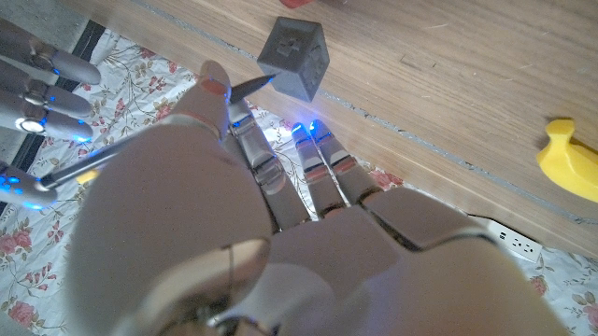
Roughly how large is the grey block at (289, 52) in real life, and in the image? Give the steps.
Real size: about 7.2 cm
Endpoints: (266, 42), (326, 70)
Size in the image = sqrt((326 - 266)^2 + (70 - 42)^2) = 66 px
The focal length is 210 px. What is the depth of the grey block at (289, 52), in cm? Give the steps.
Distance = focal length * real size / size in the image = 210 * 7.2 / 66 = 22.9 cm
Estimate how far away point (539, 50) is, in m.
0.139
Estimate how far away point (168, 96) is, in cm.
61.7
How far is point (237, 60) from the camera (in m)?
0.383
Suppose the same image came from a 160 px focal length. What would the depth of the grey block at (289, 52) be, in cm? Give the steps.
Distance = focal length * real size / size in the image = 160 * 7.2 / 66 = 17.5 cm
